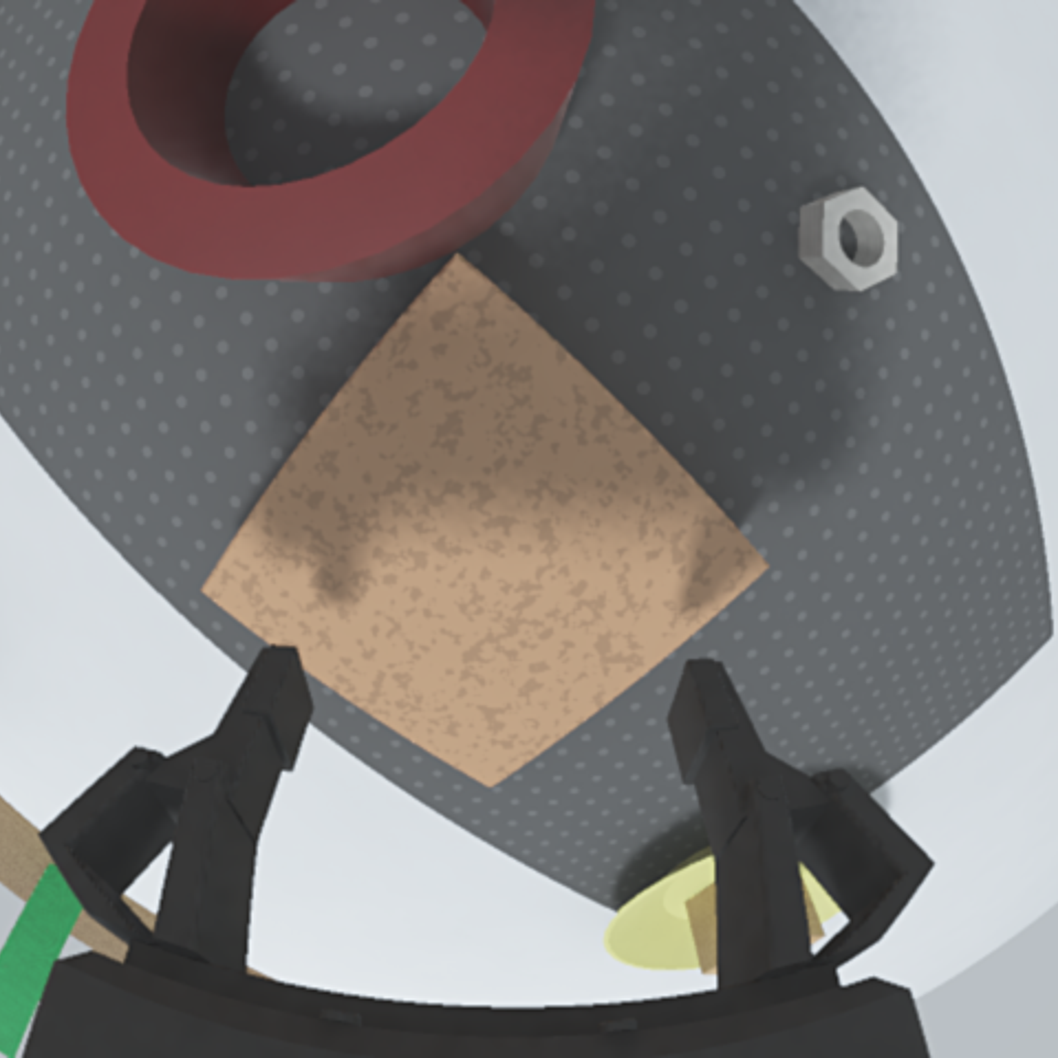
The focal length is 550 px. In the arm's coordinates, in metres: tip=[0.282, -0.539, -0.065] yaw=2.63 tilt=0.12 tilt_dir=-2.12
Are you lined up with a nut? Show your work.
Nut: pixel (867, 234)
Where the gripper would land: (492, 622)
Gap right in the picture ≈ 0.101 m
Gap up in the picture ≈ 0.113 m
Picture right, in the arm's axes = (cos(yaw), sin(yaw)) = (cos(2.63), sin(2.63)) = (-0.872, 0.490)
Picture up, in the arm's axes = (-sin(yaw), cos(yaw)) = (-0.490, -0.872)
Move = gap right × picture right + gap up × picture up = 0.101 × (-0.872, 0.490) + 0.113 × (-0.490, -0.872) = (-0.143, -0.049) m
Target = tip + move = (0.282, -0.539) + (-0.143, -0.049) = (0.139, -0.588) m
Distance to move = √((-0.143)² + (-0.049)²) = 0.151 m
Lined up (within 0.02 m)? 0.151 ≥ 0.02, so no
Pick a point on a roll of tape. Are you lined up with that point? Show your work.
Roll of tape: pixel (329, 217)
Where the gripper would land: (492, 622)
Gap right in the picture ≈ -0.031 m
Gap up in the picture ≈ 0.095 m
Picture right, in the arm's axes = (cos(yaw), sin(yaw)) = (cos(2.63), sin(2.63)) = (-0.872, 0.490)
Picture up, in the arm's axes = (-sin(yaw), cos(yaw)) = (-0.490, -0.872)
Move = gap right × picture right + gap up × picture up = -0.031 × (-0.872, 0.490) + 0.095 × (-0.490, -0.872) = (-0.020, -0.098) m
Target = tip + move = (0.282, -0.539) + (-0.020, -0.098) = (0.262, -0.637) m
Distance to move = √((-0.020)² + (-0.098)²) = 0.100 m
Lined up (within 0.02 m)? 0.100 ≥ 0.02, so no
